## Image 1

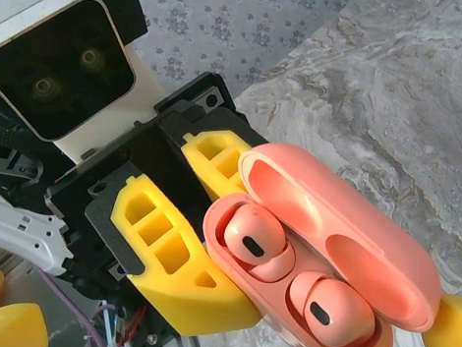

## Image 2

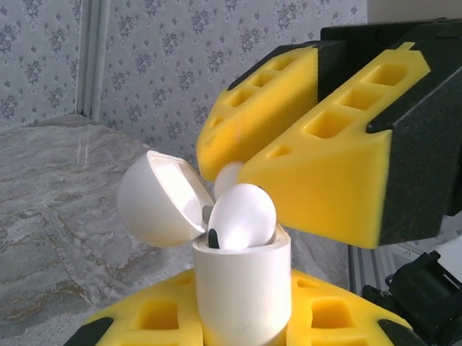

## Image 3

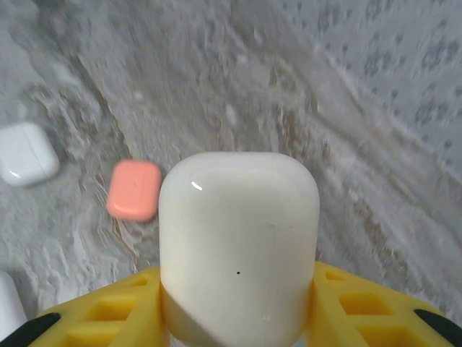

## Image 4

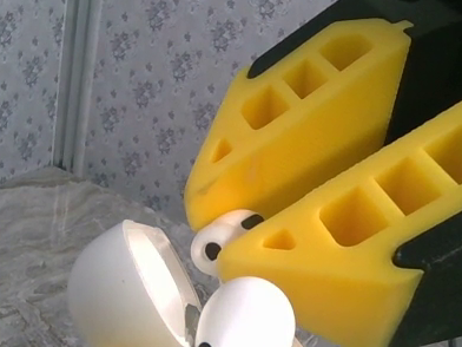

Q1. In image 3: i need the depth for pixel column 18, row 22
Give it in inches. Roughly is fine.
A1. 13 in

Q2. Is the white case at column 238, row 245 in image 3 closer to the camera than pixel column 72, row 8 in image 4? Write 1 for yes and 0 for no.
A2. 1

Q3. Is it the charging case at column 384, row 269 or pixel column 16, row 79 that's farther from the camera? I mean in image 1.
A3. Pixel column 16, row 79

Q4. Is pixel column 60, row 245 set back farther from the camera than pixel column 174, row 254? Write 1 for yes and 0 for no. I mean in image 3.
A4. 1

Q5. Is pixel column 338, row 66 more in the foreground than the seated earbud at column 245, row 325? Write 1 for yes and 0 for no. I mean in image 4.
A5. 0

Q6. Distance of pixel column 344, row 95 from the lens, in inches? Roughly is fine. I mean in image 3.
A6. 18 in

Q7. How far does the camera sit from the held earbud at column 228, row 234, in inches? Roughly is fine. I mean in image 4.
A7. 3 in

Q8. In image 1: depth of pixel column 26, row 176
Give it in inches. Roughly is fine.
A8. 10 in

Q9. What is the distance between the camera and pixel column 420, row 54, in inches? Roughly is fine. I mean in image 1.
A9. 21 in

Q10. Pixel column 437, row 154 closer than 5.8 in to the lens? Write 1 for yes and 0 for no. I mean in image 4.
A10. 1

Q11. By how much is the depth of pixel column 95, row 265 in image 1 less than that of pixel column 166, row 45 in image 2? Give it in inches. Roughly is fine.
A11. 20 in

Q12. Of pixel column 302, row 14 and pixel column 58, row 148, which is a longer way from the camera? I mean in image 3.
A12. Pixel column 302, row 14

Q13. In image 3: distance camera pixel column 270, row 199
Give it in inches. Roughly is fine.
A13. 3 in

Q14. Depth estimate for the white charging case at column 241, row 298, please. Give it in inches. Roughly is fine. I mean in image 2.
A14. 2 in

